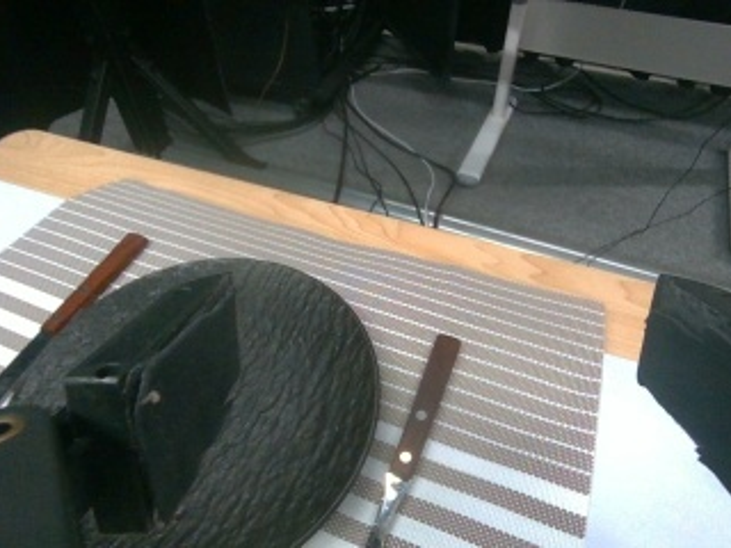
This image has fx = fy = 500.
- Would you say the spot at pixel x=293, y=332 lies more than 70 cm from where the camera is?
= No.
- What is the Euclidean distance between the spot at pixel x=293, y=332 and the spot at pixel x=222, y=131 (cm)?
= 133
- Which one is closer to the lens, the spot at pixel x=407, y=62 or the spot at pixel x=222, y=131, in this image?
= spot at pixel x=222, y=131
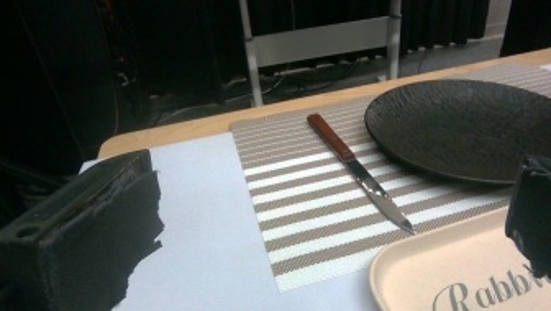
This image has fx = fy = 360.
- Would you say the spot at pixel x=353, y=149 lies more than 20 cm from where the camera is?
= Yes.
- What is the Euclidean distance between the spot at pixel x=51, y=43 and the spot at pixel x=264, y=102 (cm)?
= 104
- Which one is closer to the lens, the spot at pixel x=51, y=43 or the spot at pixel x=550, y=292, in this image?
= spot at pixel x=550, y=292
